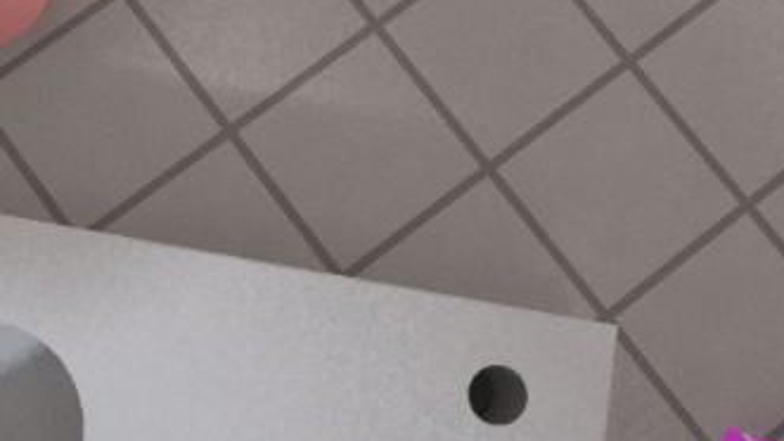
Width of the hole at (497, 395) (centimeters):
1.0 cm
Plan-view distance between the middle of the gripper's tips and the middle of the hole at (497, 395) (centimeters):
4.8 cm
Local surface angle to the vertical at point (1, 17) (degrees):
3°
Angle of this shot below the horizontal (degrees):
80°
